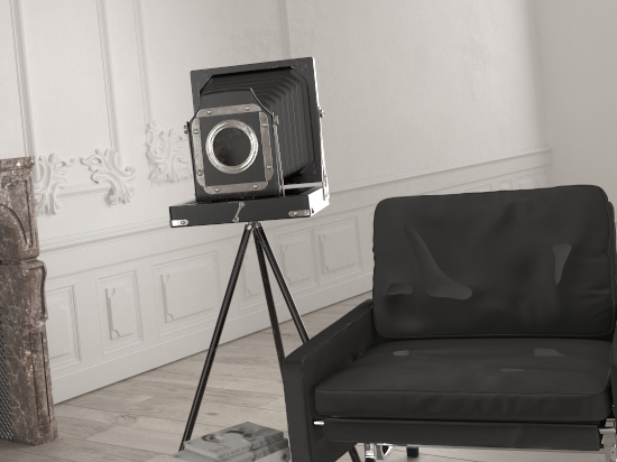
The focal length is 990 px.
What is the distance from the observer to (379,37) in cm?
769

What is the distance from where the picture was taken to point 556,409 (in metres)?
2.67

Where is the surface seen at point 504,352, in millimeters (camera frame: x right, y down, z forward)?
(583, 360, 3077)

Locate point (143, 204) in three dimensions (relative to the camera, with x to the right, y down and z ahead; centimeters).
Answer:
(-92, -15, 548)

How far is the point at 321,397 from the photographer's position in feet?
9.48

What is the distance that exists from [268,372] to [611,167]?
604 centimetres

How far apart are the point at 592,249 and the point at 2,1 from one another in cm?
300

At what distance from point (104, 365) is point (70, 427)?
0.71 metres

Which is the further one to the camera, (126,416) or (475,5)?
(475,5)

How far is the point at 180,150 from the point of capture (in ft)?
18.8

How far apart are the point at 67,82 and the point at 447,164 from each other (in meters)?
4.29

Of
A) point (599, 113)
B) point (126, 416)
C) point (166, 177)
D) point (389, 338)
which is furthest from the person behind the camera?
point (599, 113)

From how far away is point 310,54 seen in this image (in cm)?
689

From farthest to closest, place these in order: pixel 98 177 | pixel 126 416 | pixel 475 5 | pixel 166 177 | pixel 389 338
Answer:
pixel 475 5
pixel 166 177
pixel 98 177
pixel 126 416
pixel 389 338

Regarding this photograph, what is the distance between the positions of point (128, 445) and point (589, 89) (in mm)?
7329

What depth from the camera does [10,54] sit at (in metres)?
4.72

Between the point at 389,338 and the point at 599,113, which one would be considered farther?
the point at 599,113

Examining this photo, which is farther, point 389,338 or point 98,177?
point 98,177

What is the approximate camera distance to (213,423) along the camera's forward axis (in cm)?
441

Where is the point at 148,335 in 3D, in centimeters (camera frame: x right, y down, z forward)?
(-88, 58, 550)

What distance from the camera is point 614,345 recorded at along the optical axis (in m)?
2.75

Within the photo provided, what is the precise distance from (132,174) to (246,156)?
1.99 metres

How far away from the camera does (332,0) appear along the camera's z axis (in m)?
7.14
